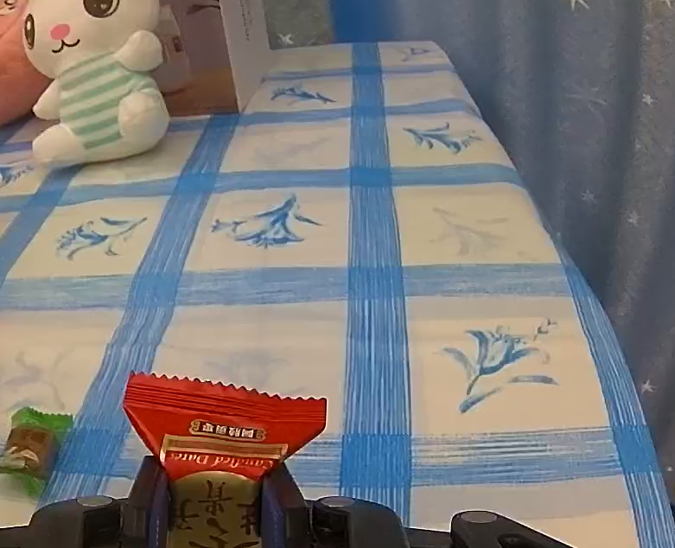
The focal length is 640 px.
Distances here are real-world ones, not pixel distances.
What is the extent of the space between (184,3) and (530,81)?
14.66 inches

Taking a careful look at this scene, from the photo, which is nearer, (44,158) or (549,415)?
(549,415)

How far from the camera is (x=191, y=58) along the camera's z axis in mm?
503

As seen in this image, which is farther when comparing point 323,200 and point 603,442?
point 323,200

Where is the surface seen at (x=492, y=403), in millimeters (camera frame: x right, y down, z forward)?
(67, 54, 269)

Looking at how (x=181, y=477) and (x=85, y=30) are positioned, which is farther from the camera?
(x=85, y=30)

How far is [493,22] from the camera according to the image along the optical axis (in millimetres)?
641

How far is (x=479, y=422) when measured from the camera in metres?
0.26

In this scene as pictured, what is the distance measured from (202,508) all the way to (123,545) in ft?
0.13

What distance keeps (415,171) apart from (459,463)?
0.23 metres

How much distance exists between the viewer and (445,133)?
0.47 meters

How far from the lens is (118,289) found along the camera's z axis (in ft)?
1.13

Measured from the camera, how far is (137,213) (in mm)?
407

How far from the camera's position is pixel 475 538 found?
0.09 m

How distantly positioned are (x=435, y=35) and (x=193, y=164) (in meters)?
0.36

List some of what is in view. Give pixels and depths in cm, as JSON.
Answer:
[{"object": "red candy", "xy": [221, 482], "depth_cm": 12.5}]

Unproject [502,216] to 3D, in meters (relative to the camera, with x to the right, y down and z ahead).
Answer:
(0.099, -0.035, 0.378)

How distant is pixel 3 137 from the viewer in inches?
22.20
